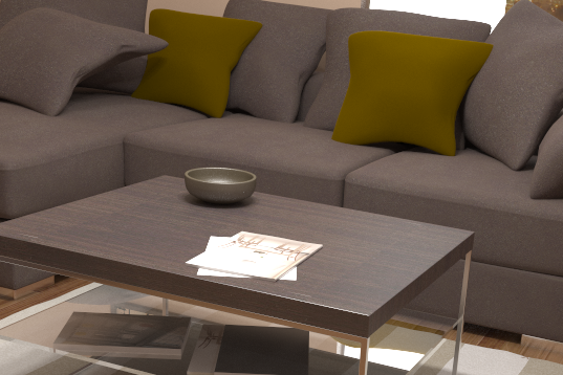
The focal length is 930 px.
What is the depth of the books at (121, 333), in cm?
259.7
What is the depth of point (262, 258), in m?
2.422
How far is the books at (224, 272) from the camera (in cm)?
241.7
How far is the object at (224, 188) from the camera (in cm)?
291.1
